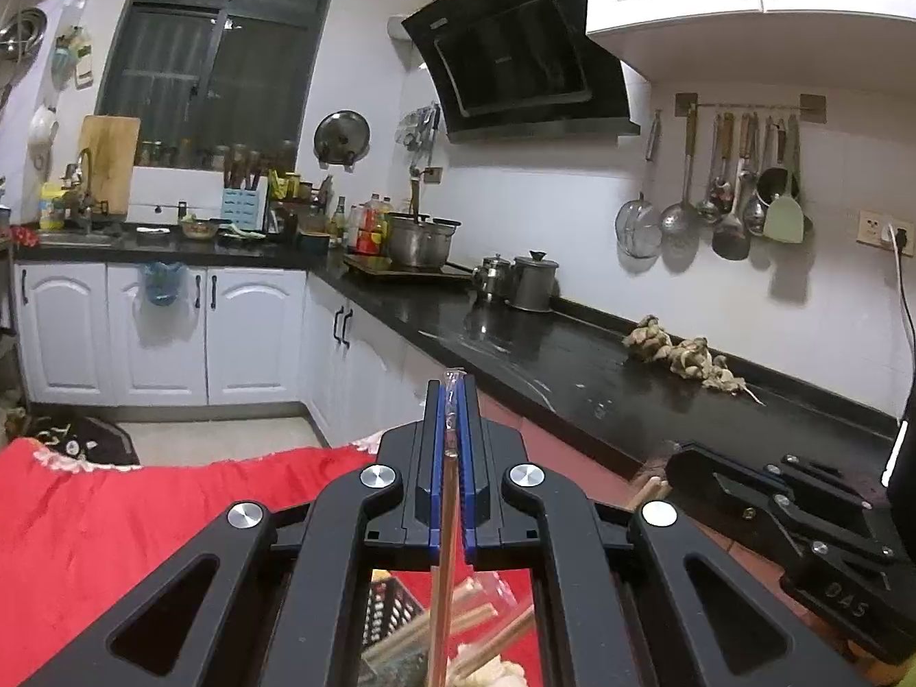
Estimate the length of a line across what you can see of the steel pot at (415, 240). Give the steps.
Physical size ~ 22.3 cm
Edges: (387, 238), (450, 246)
Size in pixels = sqrt((450 - 387)**2 + (246 - 238)**2) = 64 px
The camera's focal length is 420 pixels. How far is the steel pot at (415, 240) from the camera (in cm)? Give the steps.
Distance from the camera = focal length * physical size / size in pixels = 420 * 22.3 / 64 = 146.3 cm
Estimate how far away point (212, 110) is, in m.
1.80
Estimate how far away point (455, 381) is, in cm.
11.7
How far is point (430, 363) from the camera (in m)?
0.89
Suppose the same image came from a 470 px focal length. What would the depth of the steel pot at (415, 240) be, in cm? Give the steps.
Distance from the camera = focal length * physical size / size in pixels = 470 * 22.3 / 64 = 163.8 cm
